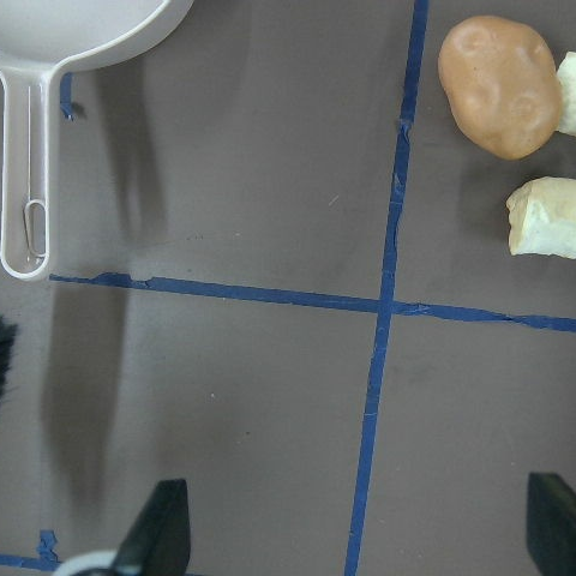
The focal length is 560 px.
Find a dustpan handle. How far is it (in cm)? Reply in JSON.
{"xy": [30, 111], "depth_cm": 33.6}
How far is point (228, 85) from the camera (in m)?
0.392
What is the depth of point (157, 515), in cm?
12.5
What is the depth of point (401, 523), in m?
0.442
